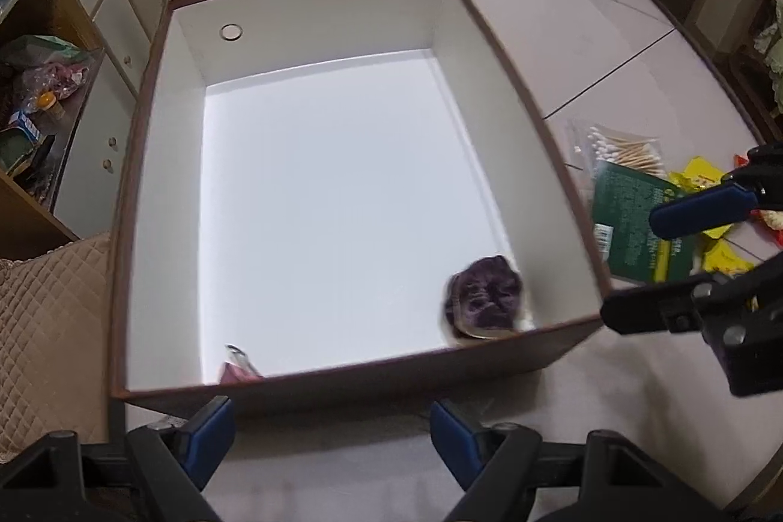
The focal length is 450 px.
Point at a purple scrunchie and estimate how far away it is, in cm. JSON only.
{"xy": [485, 302], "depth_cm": 27.2}
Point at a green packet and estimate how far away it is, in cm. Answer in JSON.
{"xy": [634, 220], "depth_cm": 29.5}
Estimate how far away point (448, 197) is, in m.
0.343
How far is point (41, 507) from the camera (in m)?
0.058
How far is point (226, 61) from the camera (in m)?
0.395
